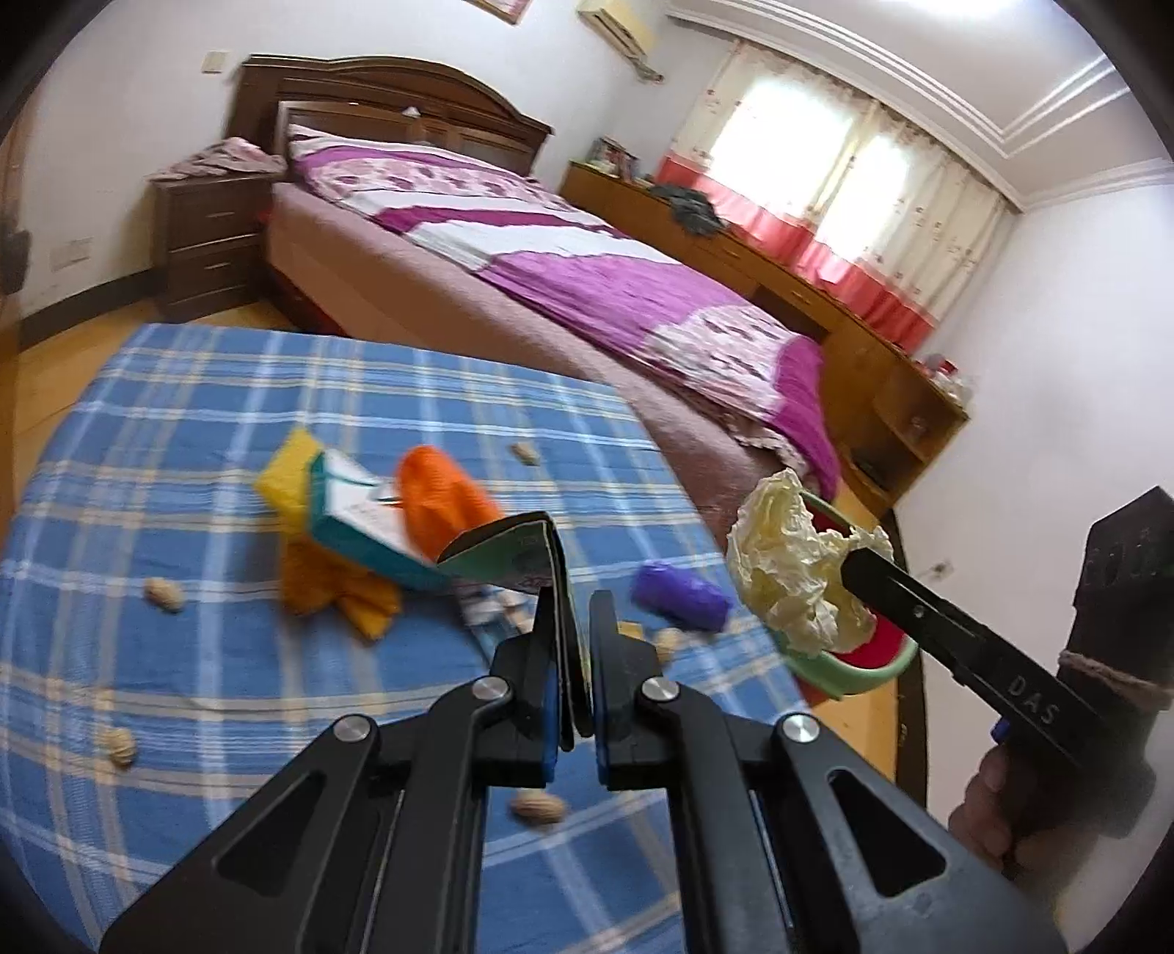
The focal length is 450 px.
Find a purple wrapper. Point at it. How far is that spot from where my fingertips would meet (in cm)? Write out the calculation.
Where the fingertips would meet: at (581, 603), depth ≈ 13.1 cm
Purple wrapper: at (679, 594), depth ≈ 30.2 cm
Ahead = object depth - fingertip depth = 30.2 - 13.1 = 17.1 cm
Right of the fingertips ≈ 6.8 cm
Down from the fingertips ≈ 4.1 cm
Total distance = sqrt(ahead^2 + right^2 + down^2) = sqrt(17.1^2 + 6.8^2 + 4.1^2) = 18.9 cm
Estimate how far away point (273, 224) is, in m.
1.081
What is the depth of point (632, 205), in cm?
283.6
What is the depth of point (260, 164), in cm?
95.6
